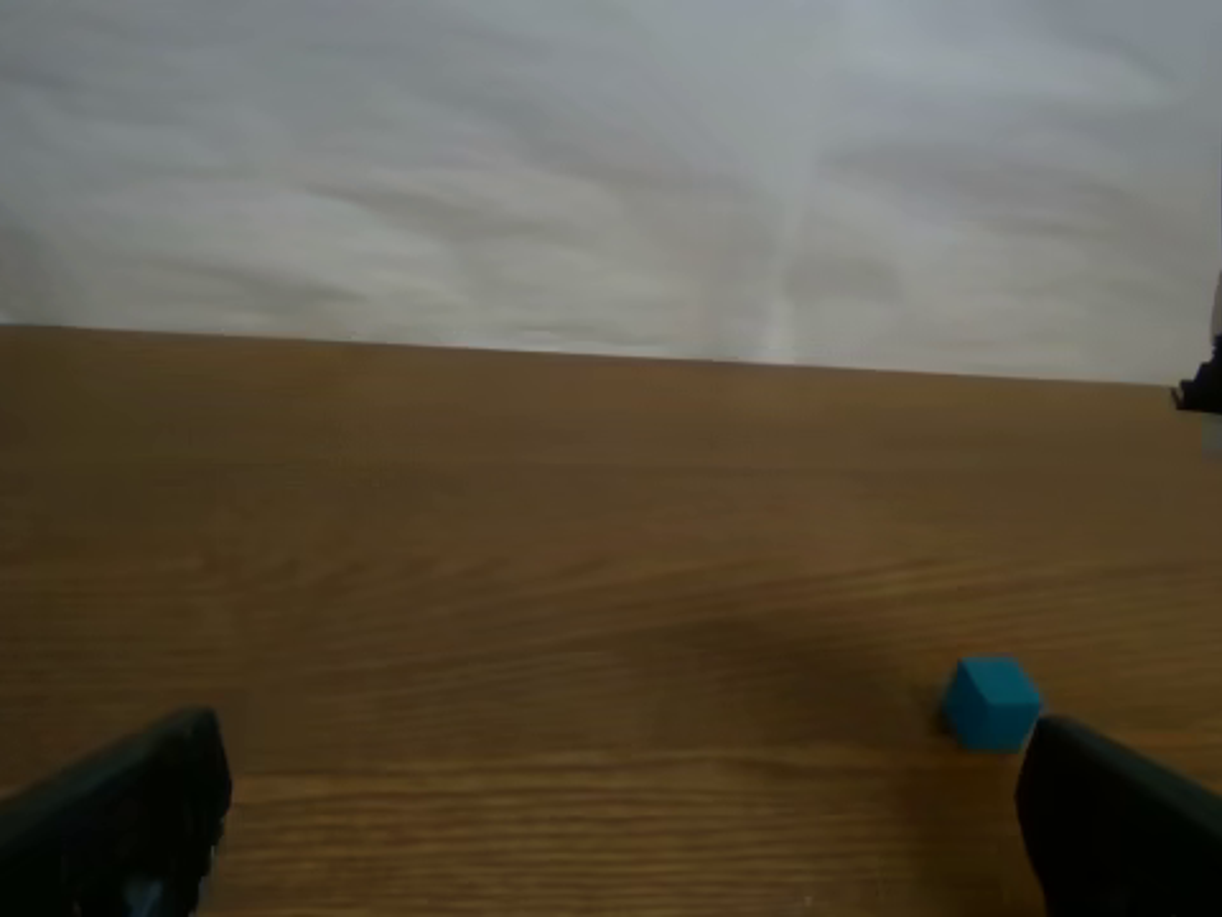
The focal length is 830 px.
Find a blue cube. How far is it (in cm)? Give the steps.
Pixel: (991, 709)
Edges: (992, 658), (992, 750)
Apparent size = 750 - 658 = 92 px
True size ≈ 3.7 cm
Depth = focal length × true size / apparent size = 830 × 3.7 / 92 = 33.4 cm
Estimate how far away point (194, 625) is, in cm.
34.6
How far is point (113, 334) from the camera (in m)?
0.57
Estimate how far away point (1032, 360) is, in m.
0.72
